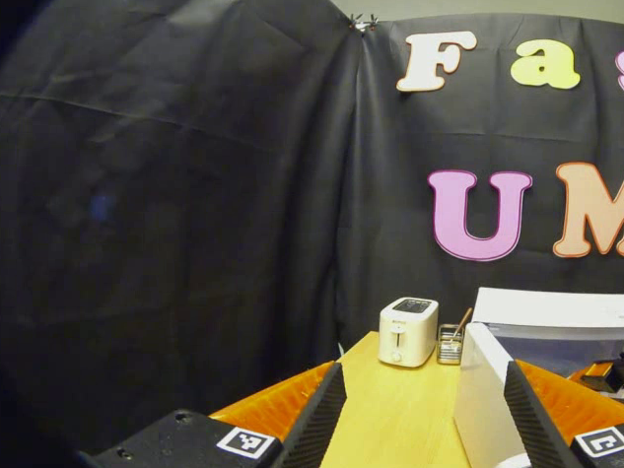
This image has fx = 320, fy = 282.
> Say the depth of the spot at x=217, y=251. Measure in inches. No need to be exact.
25 inches
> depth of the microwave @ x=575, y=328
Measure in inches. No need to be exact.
13 inches
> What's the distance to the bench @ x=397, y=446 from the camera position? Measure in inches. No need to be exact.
15 inches
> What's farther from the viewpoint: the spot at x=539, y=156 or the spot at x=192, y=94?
the spot at x=539, y=156
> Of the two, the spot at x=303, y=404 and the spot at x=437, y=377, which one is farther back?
the spot at x=437, y=377
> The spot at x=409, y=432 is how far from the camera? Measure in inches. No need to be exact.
16 inches
